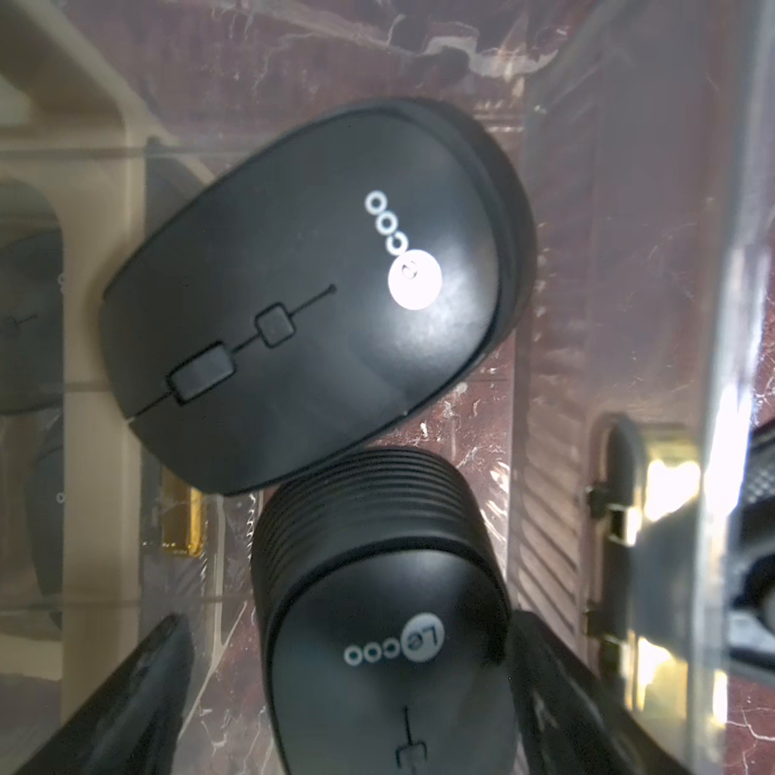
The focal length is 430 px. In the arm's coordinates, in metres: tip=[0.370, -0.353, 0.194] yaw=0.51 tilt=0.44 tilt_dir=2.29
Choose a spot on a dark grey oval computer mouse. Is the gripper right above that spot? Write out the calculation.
Dark grey oval computer mouse: at (337, 278)
Going straight down, the gripper lands at: (373, 459)
Offset right in the picture: about 0.000 m
Offset up in the picture: about 0.070 m
Picture right, in the arm's axes = (cos(yaw), sin(yaw)) = (cos(0.51), sin(0.51)) = (0.873, 0.488)
Picture up, in the arm's axes = (-sin(yaw), cos(yaw)) = (-0.488, 0.873)
Move = offset right * picture right + offset up * picture up = 0.000 * (0.873, 0.488) + 0.070 * (-0.488, 0.873) = (-0.034, 0.061) m
Target = tip + move = (0.370, -0.353) + (-0.034, 0.061) = (0.336, -0.292) m
Length of the move = sqrt((-0.034)^2 + 0.061^2) = 0.070 m
Lined up (within 0.02 m)? 0.070 >= 0.02, so no
